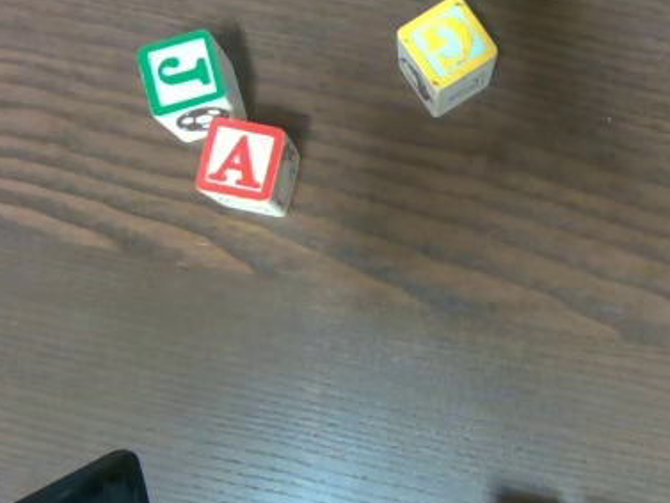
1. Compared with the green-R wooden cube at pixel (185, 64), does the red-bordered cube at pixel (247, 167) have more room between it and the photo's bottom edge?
no
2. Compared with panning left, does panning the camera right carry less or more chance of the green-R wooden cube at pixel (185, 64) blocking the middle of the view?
less
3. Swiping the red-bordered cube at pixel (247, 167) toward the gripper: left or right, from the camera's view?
right
